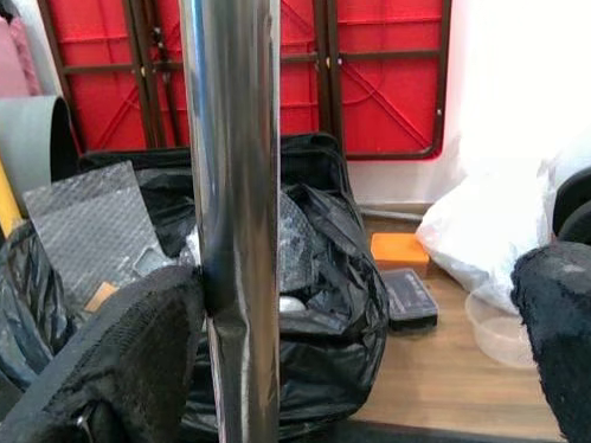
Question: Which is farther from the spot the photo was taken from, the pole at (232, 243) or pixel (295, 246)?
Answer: Pixel (295, 246)

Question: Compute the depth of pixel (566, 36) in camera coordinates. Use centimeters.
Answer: Around 97.3 centimeters

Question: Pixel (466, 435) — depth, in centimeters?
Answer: Around 62.3 centimeters

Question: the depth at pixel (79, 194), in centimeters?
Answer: Around 68.2 centimeters

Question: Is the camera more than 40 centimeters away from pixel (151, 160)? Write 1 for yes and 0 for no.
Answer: 1

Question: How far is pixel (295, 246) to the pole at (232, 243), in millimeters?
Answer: Around 589 millimeters

